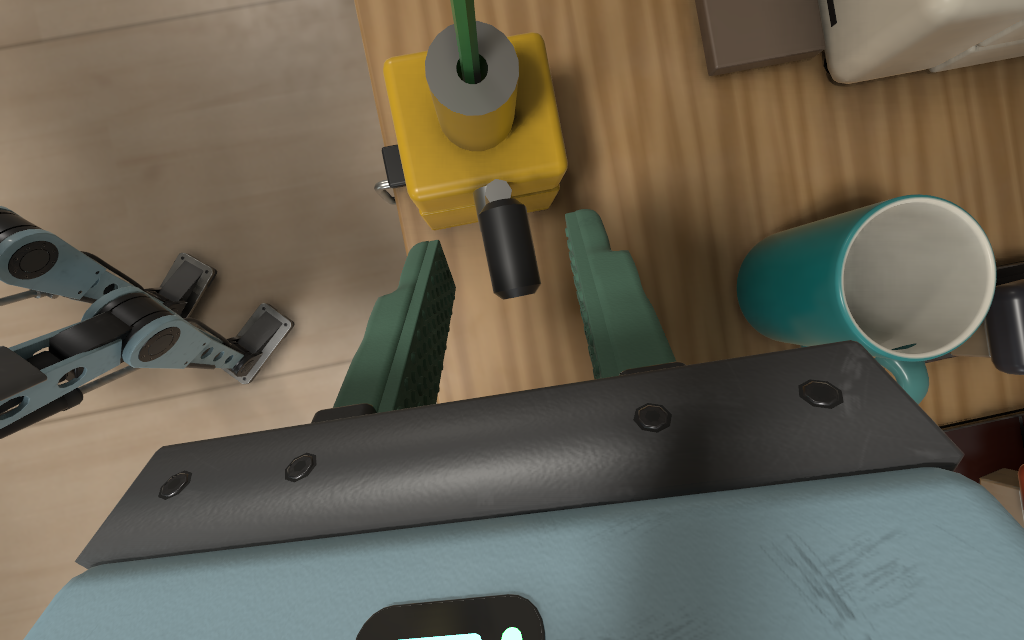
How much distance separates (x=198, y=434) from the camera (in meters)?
1.138

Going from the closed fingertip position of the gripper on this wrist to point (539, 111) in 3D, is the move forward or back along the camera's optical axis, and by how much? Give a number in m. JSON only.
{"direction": "forward", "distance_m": 0.064}

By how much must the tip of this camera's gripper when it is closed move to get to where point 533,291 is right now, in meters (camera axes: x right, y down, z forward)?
(0.009, 0.012, 0.012)

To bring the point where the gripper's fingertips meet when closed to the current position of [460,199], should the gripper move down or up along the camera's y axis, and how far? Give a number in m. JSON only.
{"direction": "up", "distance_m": 0.039}

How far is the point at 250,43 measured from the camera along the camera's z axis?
3.663 feet

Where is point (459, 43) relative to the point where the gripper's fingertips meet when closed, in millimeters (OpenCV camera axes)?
(-17, -74, 7)

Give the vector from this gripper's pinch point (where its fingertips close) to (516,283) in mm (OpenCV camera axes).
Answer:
(3, 10, 7)

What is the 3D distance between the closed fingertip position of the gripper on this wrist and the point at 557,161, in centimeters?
8.7

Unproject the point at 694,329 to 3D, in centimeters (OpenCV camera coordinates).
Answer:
(12.5, 0.7, 30.8)

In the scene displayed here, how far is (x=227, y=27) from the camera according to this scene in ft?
3.652

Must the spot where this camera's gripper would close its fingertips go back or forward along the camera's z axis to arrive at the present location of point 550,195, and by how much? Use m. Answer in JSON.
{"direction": "forward", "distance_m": 0.110}

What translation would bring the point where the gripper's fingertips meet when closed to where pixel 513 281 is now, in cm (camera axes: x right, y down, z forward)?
(0.2, 0.9, 0.7)

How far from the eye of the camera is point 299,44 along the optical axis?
3.679 feet

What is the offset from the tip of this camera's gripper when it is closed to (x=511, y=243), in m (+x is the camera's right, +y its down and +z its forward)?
(0.001, -0.004, 0.006)

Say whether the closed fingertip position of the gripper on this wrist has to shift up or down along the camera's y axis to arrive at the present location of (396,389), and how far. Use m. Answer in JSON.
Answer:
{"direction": "down", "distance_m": 0.037}

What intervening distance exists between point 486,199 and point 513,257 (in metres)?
0.028

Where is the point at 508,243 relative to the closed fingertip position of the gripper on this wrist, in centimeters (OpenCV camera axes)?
(0.0, -0.4, 0.6)

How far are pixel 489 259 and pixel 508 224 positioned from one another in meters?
0.014

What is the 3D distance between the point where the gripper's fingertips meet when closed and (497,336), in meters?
0.155
